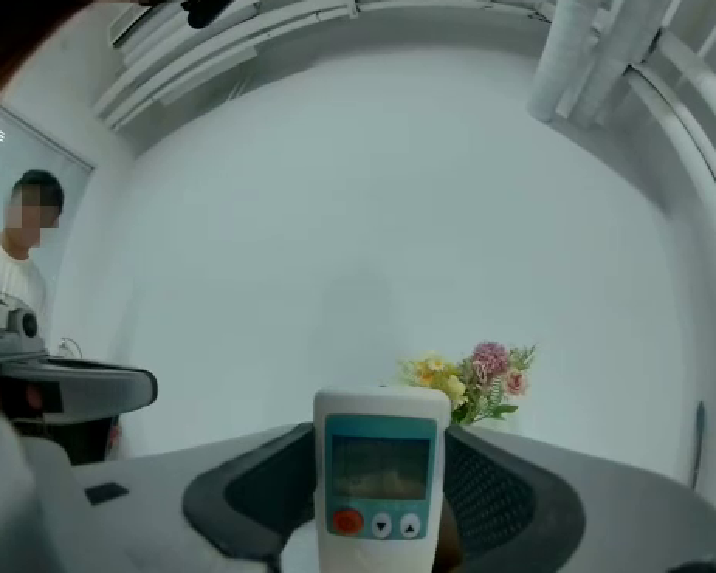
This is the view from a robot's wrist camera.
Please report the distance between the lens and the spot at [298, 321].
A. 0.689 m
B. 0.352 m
A
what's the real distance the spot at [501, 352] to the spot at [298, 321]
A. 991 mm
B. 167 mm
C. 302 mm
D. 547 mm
D
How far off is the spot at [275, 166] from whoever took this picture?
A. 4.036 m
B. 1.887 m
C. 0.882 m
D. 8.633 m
C
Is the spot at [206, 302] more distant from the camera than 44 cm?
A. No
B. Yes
B
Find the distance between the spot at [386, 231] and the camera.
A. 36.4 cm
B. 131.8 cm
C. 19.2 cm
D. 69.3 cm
D
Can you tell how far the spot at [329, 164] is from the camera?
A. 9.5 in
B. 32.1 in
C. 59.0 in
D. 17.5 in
B
